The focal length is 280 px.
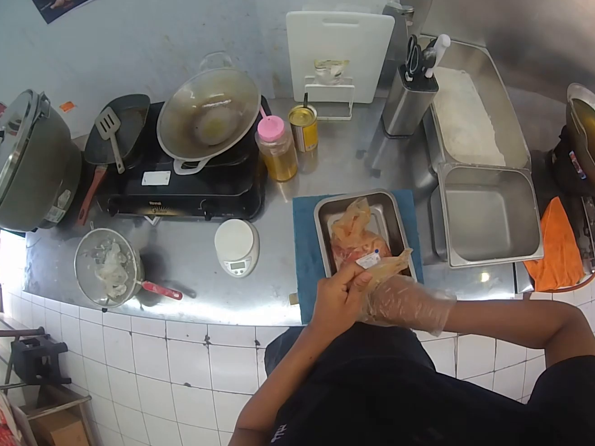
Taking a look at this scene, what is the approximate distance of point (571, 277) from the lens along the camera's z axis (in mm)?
612

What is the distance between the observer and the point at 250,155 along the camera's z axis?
69.3cm

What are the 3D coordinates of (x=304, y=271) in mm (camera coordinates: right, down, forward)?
(16, 125, 707)

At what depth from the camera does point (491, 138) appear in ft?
2.447

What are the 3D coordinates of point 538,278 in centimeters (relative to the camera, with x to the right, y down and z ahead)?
(76.0, 18.2, 62.1)

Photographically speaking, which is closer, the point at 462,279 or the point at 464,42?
the point at 462,279

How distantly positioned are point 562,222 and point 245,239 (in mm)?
1057

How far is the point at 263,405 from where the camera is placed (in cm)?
37.9

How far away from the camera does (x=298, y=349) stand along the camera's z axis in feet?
1.331

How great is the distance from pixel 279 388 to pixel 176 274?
538 millimetres

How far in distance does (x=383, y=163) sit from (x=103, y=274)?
1.059 m

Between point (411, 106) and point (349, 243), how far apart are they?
436mm

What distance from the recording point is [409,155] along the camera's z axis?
92.6 cm

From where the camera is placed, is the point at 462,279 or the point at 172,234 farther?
the point at 172,234

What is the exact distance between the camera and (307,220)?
2.436 ft

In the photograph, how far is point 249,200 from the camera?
70.6 cm

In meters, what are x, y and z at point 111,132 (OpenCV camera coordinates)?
(-0.585, -0.273, 0.687)

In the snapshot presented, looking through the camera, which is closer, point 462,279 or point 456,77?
point 462,279

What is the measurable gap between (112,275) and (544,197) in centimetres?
155.1

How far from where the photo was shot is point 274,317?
687 millimetres

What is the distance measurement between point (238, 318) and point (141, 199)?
467 millimetres
